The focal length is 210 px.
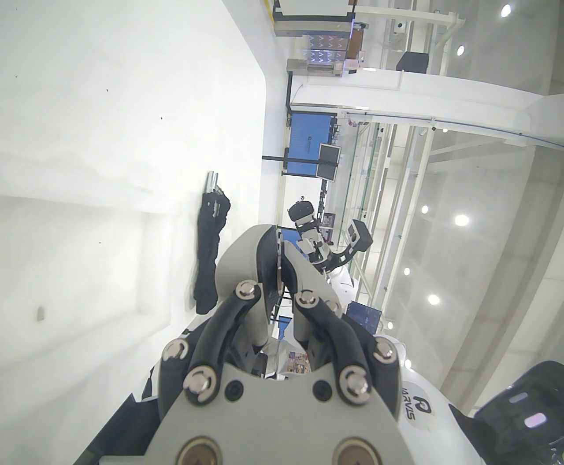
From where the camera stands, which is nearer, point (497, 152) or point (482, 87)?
point (482, 87)

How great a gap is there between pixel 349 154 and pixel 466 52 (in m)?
2.804

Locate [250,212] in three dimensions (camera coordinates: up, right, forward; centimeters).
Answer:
(10.0, -9.7, 72.5)

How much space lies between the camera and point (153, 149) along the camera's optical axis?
0.856 ft

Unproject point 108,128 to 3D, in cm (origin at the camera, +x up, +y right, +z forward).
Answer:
(11.2, -16.9, 19.7)

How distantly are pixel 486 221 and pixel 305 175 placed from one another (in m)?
3.416

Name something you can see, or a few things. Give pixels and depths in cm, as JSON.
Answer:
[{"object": "lock", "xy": [209, 251], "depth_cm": 41.5}]

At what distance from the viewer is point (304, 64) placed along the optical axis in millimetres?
3390

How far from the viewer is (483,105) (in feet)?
9.514

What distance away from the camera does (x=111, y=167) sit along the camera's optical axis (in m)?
0.209

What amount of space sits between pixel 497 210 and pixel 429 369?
3.669 meters

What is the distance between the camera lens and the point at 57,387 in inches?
6.53

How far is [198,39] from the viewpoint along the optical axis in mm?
309

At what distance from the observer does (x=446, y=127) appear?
328.4 centimetres

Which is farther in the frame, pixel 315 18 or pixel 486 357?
pixel 486 357

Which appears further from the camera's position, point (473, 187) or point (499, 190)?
point (473, 187)

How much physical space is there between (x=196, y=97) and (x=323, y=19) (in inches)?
133.39

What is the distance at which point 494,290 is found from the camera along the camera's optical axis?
11.686ft
